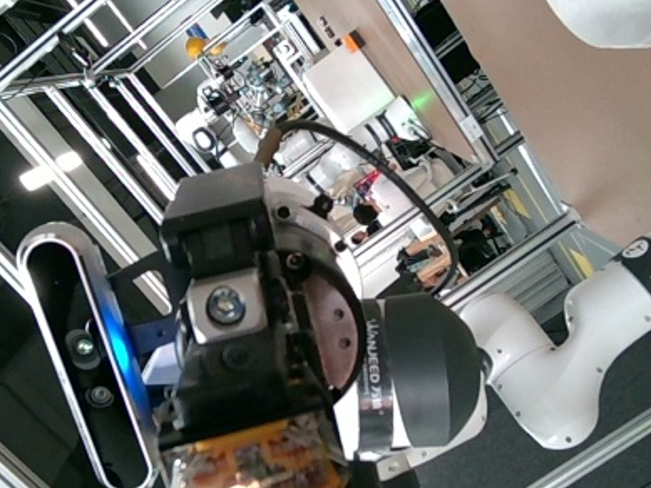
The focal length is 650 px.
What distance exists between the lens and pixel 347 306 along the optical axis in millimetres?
256

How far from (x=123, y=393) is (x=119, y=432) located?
0.063ft

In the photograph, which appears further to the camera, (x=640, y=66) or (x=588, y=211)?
(x=588, y=211)

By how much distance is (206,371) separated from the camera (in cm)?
15.0

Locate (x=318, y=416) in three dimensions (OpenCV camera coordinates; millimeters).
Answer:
(-1, 39, 144)

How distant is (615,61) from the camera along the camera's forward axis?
2.953ft

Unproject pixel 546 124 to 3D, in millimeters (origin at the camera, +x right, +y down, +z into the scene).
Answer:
(457, -247, 1348)

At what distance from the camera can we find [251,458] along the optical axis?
137 mm

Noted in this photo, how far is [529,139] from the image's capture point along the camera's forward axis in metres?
1.529

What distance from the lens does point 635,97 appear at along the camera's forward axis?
3.009 ft

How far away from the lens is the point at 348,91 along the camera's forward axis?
9.507 feet

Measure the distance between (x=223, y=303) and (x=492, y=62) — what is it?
1.371m

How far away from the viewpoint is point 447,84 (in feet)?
6.838

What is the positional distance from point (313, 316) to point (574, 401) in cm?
69.9

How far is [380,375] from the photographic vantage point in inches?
15.83

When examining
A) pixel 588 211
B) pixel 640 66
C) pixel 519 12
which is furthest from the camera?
pixel 588 211

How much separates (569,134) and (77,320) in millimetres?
1172

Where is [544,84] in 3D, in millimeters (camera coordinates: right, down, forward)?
(406, -295, 1207)

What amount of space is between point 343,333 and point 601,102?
901mm

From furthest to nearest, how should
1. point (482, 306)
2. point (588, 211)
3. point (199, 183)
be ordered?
point (588, 211)
point (482, 306)
point (199, 183)

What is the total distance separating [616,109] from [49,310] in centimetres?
95.9

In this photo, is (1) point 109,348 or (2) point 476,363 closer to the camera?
(1) point 109,348

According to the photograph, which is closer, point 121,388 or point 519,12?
point 121,388
